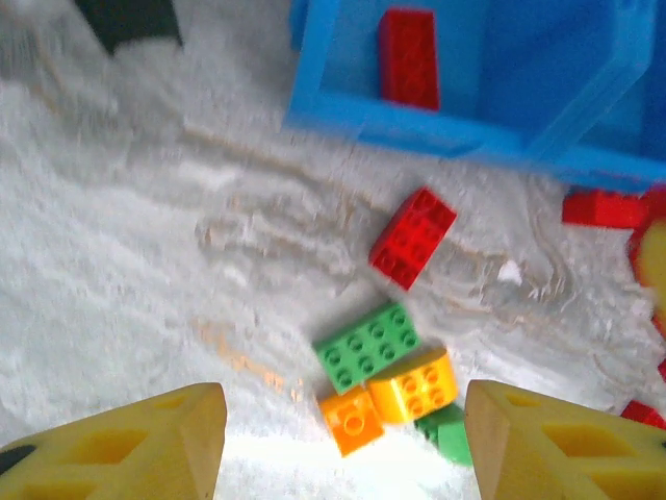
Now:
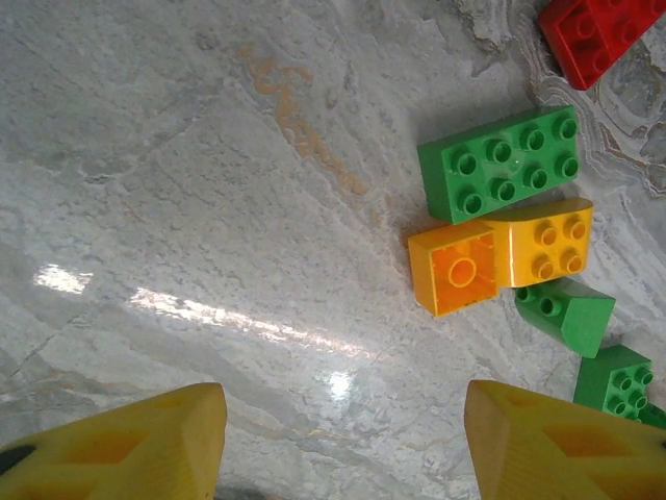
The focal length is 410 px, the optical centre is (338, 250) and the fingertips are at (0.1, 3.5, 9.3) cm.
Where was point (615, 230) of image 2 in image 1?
[483, 360]
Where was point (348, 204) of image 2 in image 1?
[273, 392]
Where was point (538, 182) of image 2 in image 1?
[389, 355]
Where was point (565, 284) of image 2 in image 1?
[433, 416]
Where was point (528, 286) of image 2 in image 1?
[407, 423]
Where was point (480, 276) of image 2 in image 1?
[368, 424]
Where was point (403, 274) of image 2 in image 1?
[322, 428]
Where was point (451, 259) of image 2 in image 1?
[344, 417]
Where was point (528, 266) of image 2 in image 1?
[403, 408]
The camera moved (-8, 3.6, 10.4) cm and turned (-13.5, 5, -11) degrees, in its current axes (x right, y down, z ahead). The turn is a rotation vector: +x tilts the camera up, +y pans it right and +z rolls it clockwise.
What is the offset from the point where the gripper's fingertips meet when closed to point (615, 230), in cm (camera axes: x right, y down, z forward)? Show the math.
Same point in image 1: (483, 360)
Lens distortion: small
Corrected for the turn = (483, 360) rotated by (13.5, -5, 11) degrees = (426, 280)
Shift in x = 426 - 615 = -189 px
Pixels from centre = 426 - 338 = 88 px
Depth = (focal length * move right - pixels from centre * move ahead) / shift = (410 * (-8) - 88 * 10.4) / (-189) = (-3280 - 915.2) / (-189) = -4195.2 / (-189) = 22.2 cm
Right of the camera: about 15.2 cm
Down from the camera: about -1.1 cm
Offset = (right, down, depth) - fingertips = (15.2, -1.1, 22.2) - (0.1, 3.5, 9.3) = (15.1, -4.6, 12.9) cm
Is that point where the fingertips would close? no
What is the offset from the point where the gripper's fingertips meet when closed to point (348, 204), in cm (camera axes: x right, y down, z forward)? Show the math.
Same point in image 1: (273, 392)
Lens distortion: small
Corrected for the turn = (273, 392) rotated by (13.5, -5, 11) degrees = (223, 275)
Shift in x = 223 - 348 = -125 px
Pixels from centre = 223 - 338 = -115 px
Depth = (focal length * move right - pixels from centre * move ahead) / shift = (410 * (-8) - (-115) * 10.4) / (-125) = (-3280 - (-1196)) / (-125) = -2084 / (-125) = 16.7 cm
Right of the camera = (x - centre x) * depth / focal length = (348 - 338) * 16.7 / 410 = 0.4 cm
Down from the camera = (y - centre y) * depth / focal length = (204 - 250) * 16.7 / 410 = -1.9 cm
Offset = (right, down, depth) - fingertips = (0.4, -1.9, 16.7) - (0.1, 3.5, 9.3) = (0.3, -5.4, 7.4) cm
Is that point where the fingertips would close? no
